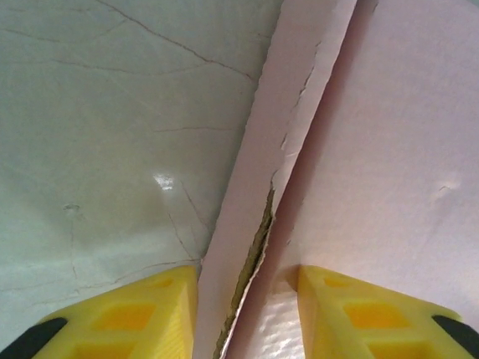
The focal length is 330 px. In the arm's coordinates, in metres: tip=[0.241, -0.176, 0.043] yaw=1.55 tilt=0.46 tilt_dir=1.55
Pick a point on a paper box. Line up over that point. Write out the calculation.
Paper box: pixel (399, 197)
Spot straight below the gripper: (247, 283)
Gap right in the image ≈ 0.050 m
Gap up in the image ≈ 0.017 m
Image right, in the arm's axes = (cos(yaw), sin(yaw)) = (cos(1.55), sin(1.55)) = (0.021, 1.000)
Image up, in the arm's axes = (-sin(yaw), cos(yaw)) = (-1.000, 0.021)
Move = gap right × image right + gap up × image up = 0.050 × (0.021, 1.000) + 0.017 × (-1.000, 0.021) = (-0.016, 0.050) m
New position = tip + move = (0.241, -0.176) + (-0.016, 0.050) = (0.225, -0.126) m
Distance to move = √((-0.016)² + 0.050²) = 0.052 m
Lined up already (within 0.02 m)? 0.052 ≥ 0.02, so no
